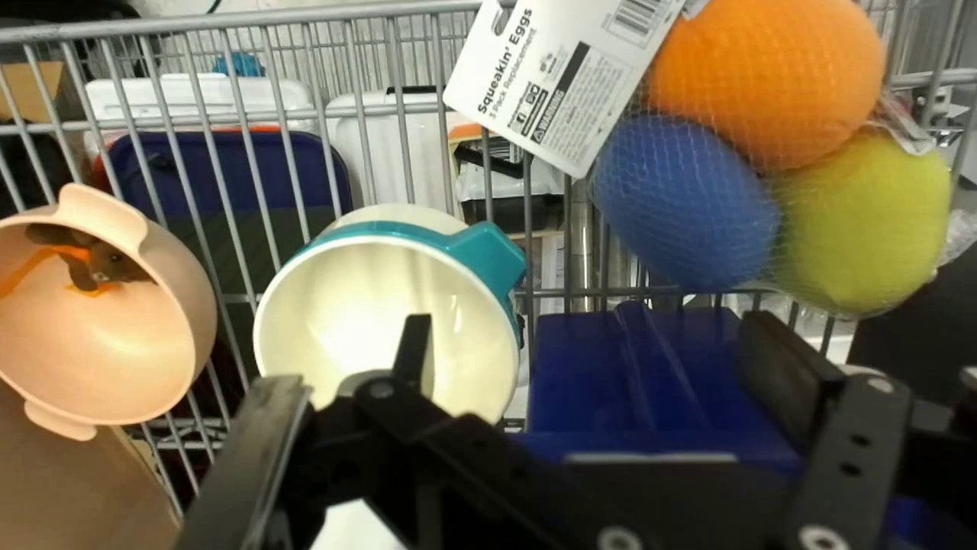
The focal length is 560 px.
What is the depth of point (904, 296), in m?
0.234
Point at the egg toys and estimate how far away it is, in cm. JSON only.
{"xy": [763, 138], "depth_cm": 21.2}
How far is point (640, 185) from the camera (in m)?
0.219
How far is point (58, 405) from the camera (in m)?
0.294
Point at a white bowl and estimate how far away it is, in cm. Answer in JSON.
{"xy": [362, 309], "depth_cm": 31.3}
